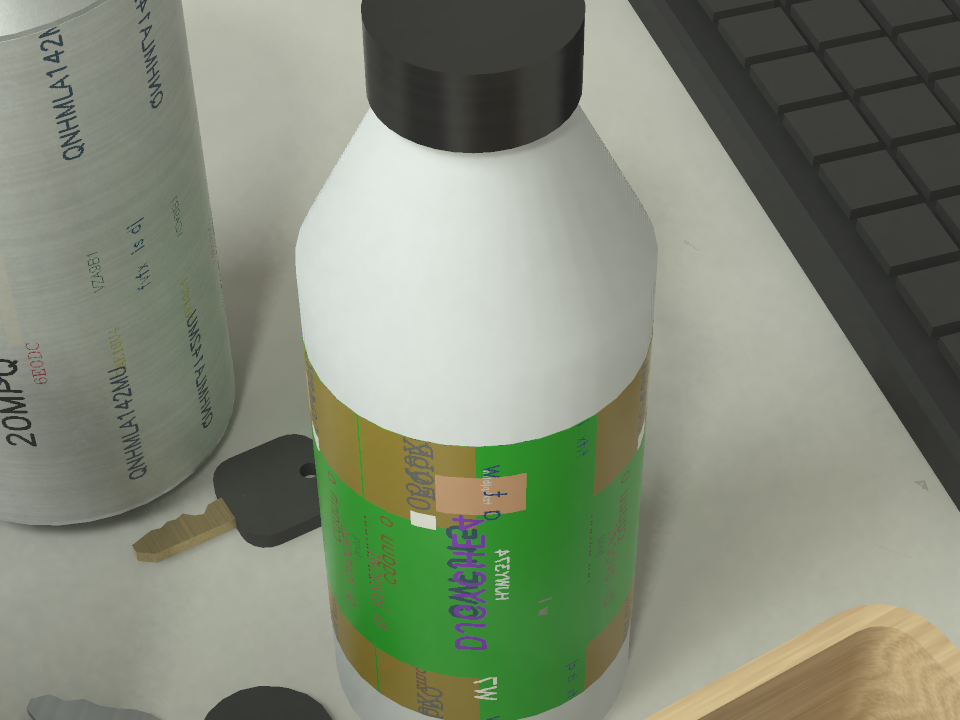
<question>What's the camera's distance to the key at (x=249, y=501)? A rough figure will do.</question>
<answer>15 inches</answer>
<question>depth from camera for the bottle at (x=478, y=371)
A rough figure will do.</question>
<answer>11 inches</answer>
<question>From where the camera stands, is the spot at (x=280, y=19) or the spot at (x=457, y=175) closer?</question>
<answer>the spot at (x=457, y=175)</answer>
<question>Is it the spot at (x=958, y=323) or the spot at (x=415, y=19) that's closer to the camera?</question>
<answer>the spot at (x=415, y=19)</answer>
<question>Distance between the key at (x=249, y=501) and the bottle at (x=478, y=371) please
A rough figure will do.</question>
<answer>5 inches</answer>
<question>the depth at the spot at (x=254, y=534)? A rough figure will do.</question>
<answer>15 inches</answer>
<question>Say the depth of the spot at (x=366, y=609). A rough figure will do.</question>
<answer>13 inches</answer>
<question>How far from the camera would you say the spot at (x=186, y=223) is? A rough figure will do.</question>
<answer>14 inches</answer>
